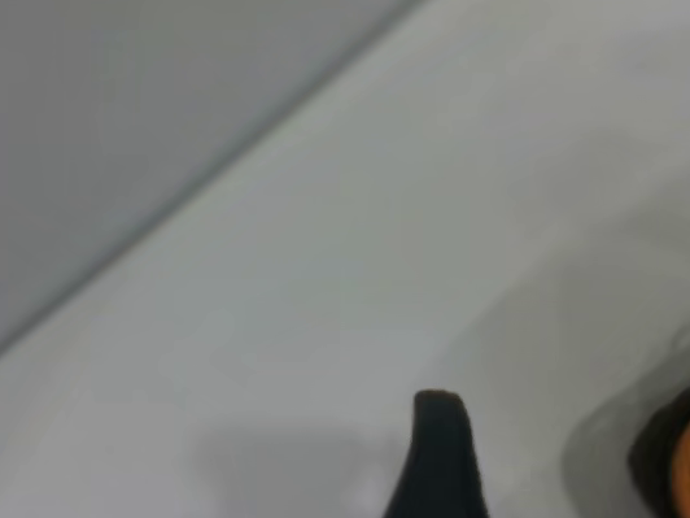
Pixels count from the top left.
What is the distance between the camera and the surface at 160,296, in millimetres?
533 mm.
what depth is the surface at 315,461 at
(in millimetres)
498 mm.
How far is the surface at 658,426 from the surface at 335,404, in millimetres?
201 mm.
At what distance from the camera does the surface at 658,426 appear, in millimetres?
493 mm.
